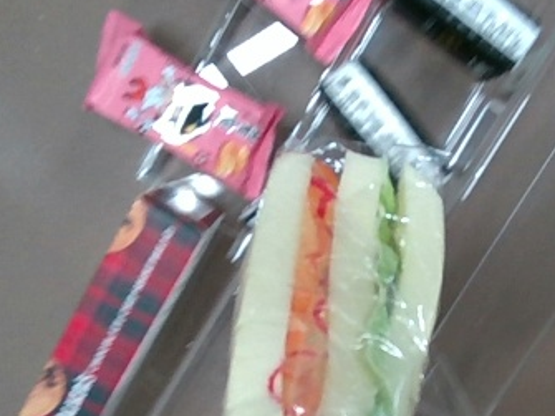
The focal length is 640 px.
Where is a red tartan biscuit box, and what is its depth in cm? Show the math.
Location: (154, 249)
Opposite edges: (52, 357), (114, 392)
Size in the image = √((114 - 52)² + (392 - 357)²) = 71 px
True size ≈ 3.9 cm
Distance = focal length × true size / size in the image = 640 × 3.9 / 71 = 35.2 cm
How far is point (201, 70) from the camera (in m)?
0.427
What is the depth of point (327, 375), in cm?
13.3
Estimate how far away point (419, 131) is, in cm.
30.8
